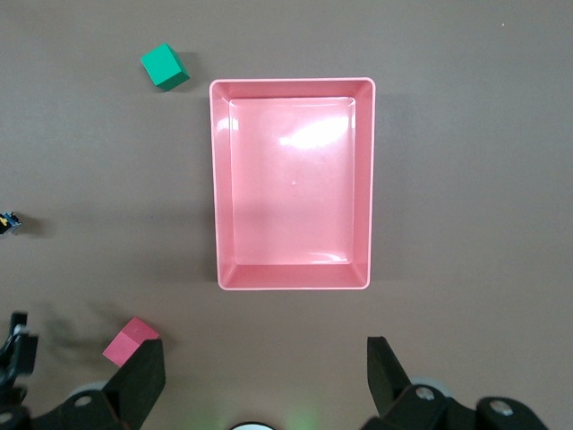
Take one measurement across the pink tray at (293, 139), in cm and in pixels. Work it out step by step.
True size ≈ 24.4 cm
Opposite edges: (215, 184), (371, 183)
Apparent size = √((371 - 215)² + (184 - 183)²) = 156 px
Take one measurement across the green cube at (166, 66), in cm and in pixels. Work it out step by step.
True size ≈ 5.5 cm
Opposite edges: (149, 76), (179, 59)
Apparent size = √((179 - 149)² + (76 - 59)²) = 34 px
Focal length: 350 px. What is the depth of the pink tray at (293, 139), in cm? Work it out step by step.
Distance from the camera = focal length · true size / apparent size = 350 · 24.4 / 156 = 54.7 cm
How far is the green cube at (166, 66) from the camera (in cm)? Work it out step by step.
Distance from the camera = focal length · true size / apparent size = 350 · 5.5 / 34 = 56.6 cm
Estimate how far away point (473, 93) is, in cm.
58.8
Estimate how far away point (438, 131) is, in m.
0.600
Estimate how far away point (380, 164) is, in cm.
61.1
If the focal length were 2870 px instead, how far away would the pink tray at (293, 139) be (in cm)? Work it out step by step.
Distance from the camera = focal length · true size / apparent size = 2870 · 24.4 / 156 = 448.9 cm
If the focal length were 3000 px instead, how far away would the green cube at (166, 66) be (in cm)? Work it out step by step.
Distance from the camera = focal length · true size / apparent size = 3000 · 5.5 / 34 = 485.3 cm
